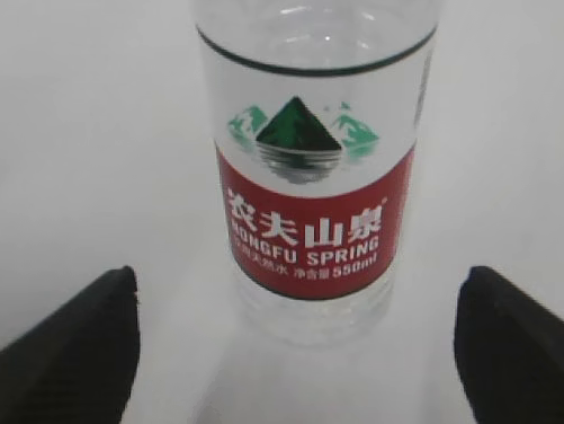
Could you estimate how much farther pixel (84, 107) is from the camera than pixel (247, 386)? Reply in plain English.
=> Behind pixel (247, 386), at a greater camera distance, sits pixel (84, 107), by 11.9 cm.
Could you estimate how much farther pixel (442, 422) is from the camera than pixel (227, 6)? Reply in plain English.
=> Behind pixel (227, 6), at a greater camera distance, sits pixel (442, 422), by 6.8 cm.
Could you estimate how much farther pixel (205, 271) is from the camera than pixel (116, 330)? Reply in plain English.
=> Behind pixel (116, 330), at a greater camera distance, sits pixel (205, 271), by 13.5 cm.
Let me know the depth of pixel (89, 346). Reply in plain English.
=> Relative to the camera, pixel (89, 346) sits at a depth of 9.2 cm.
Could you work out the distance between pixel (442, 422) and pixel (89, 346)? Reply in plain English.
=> The distance of pixel (442, 422) from pixel (89, 346) is about 13.7 cm.
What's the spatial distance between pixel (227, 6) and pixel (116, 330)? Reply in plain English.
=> The distance of pixel (227, 6) from pixel (116, 330) is about 7.2 cm.
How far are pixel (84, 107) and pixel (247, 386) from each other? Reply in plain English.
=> Pixel (84, 107) and pixel (247, 386) are 19.7 cm apart.
